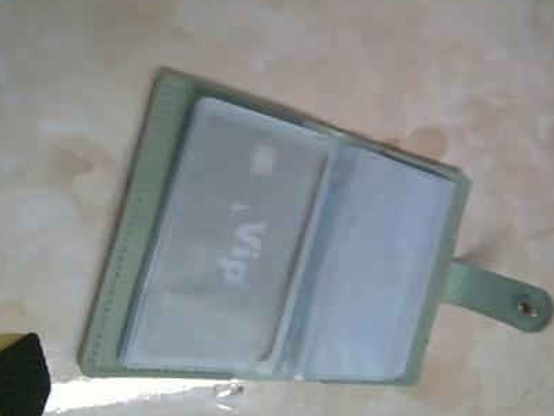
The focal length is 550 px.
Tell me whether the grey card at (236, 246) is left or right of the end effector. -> Left
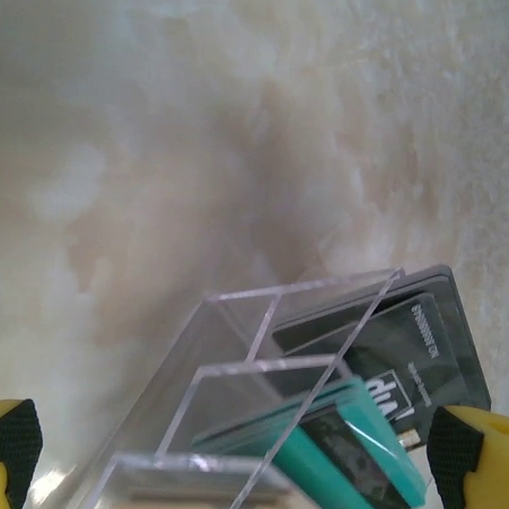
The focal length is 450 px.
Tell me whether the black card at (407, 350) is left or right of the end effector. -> Right
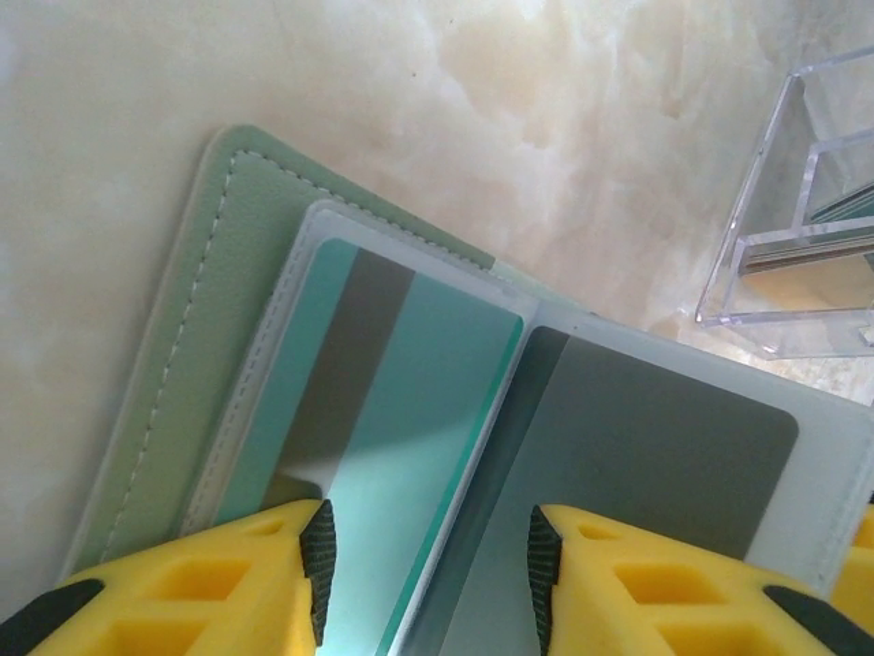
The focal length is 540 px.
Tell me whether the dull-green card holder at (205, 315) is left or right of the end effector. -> Left
